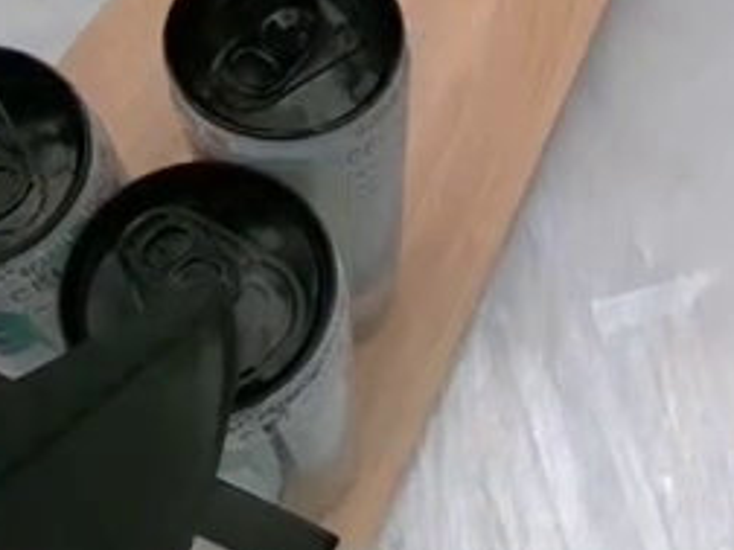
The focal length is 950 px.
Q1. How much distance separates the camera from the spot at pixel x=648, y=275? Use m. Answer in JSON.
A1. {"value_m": 0.402}

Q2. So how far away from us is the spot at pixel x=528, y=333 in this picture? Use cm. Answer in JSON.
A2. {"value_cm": 39.3}

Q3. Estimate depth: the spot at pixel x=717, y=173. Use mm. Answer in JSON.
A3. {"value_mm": 419}

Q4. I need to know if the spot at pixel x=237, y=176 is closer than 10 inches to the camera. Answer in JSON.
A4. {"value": true}

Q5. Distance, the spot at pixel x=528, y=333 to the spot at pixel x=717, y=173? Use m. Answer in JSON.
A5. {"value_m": 0.120}

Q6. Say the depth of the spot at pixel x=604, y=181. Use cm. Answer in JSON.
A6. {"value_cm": 41.8}

